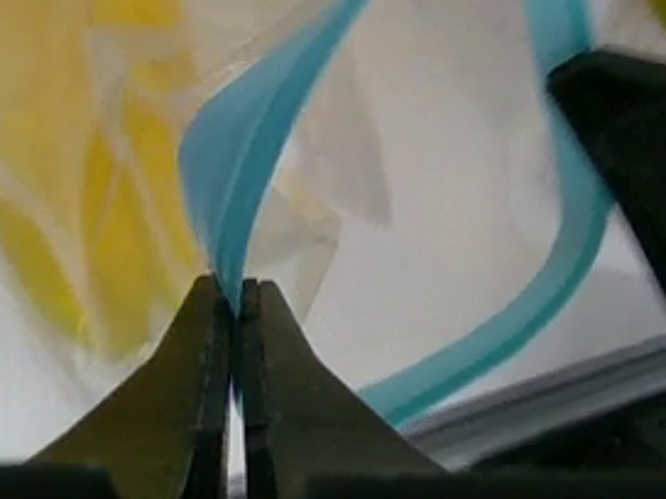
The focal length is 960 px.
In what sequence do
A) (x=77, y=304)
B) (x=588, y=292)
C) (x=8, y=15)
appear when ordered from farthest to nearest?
(x=588, y=292) → (x=77, y=304) → (x=8, y=15)

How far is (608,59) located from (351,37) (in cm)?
17.7

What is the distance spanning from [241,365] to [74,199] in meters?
0.222

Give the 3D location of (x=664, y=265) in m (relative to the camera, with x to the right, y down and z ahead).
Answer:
(0.064, 0.003, 0.191)

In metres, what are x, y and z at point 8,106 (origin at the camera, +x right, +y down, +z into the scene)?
(-0.102, -0.045, 0.290)

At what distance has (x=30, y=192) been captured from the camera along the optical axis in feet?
1.007

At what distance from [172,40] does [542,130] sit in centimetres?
19.4

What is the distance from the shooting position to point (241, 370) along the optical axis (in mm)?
108

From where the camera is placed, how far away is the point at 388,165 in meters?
0.398

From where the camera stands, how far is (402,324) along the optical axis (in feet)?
1.512

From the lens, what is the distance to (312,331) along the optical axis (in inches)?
16.91

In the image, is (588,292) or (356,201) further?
(588,292)

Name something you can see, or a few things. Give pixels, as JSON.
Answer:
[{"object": "light-blue zipper", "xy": [326, 50]}]

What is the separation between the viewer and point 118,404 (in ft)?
0.305

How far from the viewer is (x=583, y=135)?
19.1cm

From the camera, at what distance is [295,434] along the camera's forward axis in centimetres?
8.7

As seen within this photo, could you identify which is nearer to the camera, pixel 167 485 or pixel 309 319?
pixel 167 485

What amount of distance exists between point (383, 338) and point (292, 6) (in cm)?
18.3
